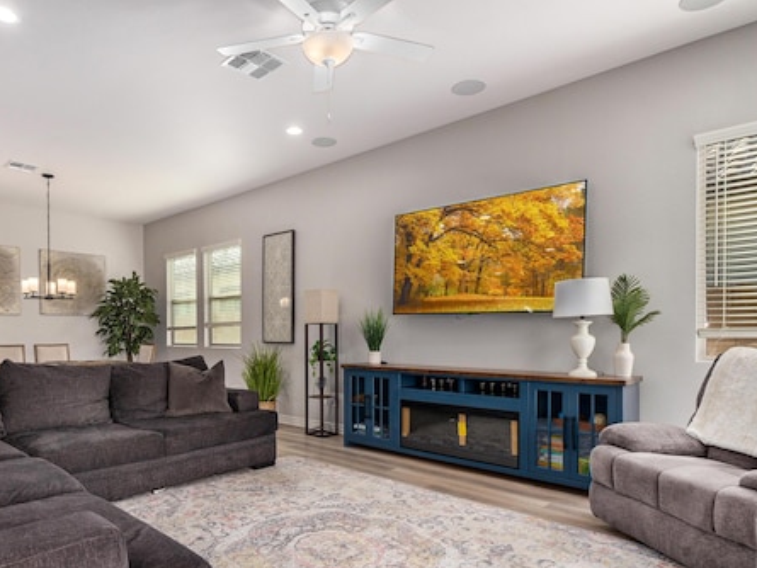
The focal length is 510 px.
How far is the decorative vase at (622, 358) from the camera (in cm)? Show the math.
Opposite edges: (626, 342), (622, 377)
Real size ≈ 22.7 cm
Size in pixels = √((626 - 622)² + (377 - 342)²) = 35 px
Depth = focal length · real size / size in pixels = 510 · 22.7 / 35 = 330.8 cm
